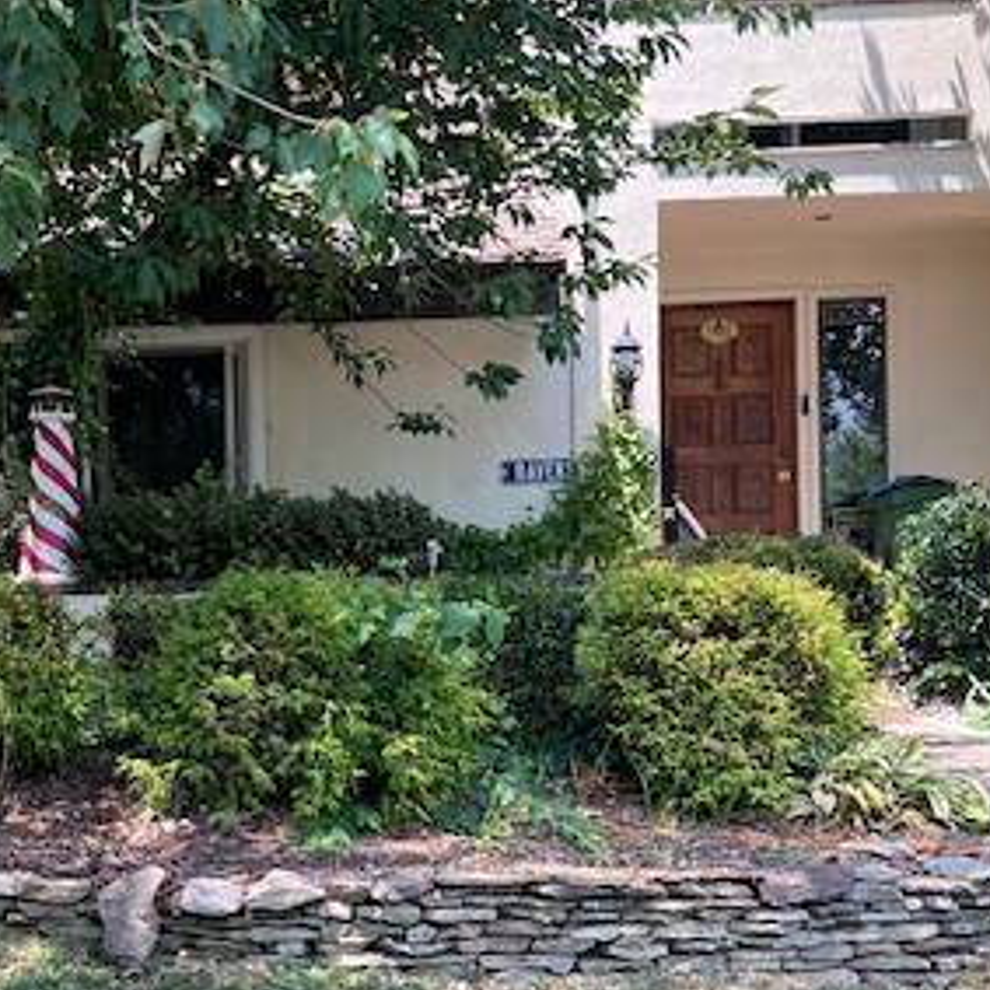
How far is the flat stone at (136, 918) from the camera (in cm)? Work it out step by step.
Edge pixels: (140, 866), (126, 971)
Actual size ≈ 36.8 cm
Size in the image = √((140 - 126)² + (971 - 866)²) = 106 px
Focal length ≈ 1560 px
Depth = focal length × actual size / size in the image = 1560 × 36.8 / 106 = 541.6 cm
